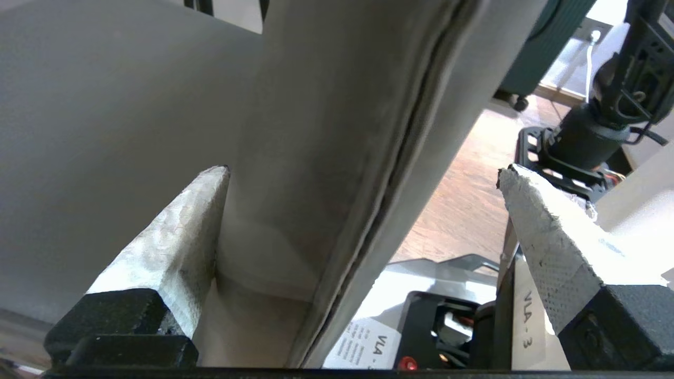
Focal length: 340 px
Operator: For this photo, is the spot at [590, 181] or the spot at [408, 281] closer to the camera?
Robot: It's the spot at [590, 181].
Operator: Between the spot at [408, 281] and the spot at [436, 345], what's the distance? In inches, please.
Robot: 4.6 inches
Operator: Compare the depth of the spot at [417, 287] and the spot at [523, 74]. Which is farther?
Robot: Farther: the spot at [523, 74]
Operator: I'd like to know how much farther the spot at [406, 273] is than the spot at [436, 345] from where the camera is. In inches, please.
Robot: 3.6 inches.
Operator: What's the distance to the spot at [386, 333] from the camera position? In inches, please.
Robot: Roughly 21.6 inches from the viewpoint.
